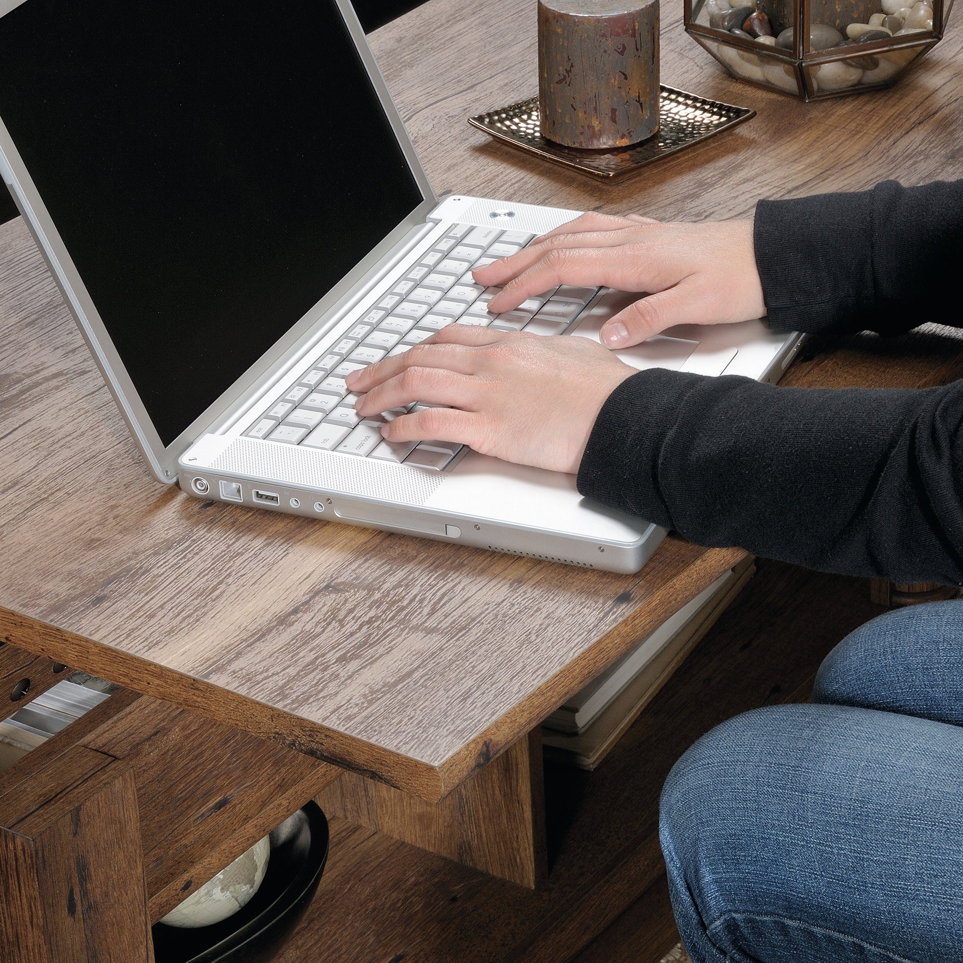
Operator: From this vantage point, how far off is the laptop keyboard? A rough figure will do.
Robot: Around 0.96 meters
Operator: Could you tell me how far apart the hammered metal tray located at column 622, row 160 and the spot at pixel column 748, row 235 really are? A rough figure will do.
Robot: Around 0.19 meters
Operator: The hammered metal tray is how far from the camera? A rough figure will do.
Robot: Around 1.14 meters
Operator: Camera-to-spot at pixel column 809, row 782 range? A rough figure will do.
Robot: Around 0.85 meters
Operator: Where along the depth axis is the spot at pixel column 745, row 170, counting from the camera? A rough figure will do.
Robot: Around 1.12 meters
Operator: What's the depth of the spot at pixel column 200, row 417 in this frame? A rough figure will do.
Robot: Around 0.90 meters
